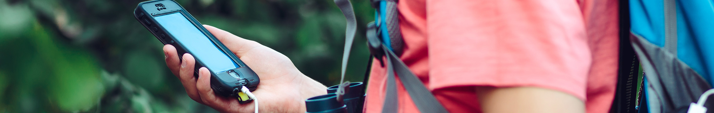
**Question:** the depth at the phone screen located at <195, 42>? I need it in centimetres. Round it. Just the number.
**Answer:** 61

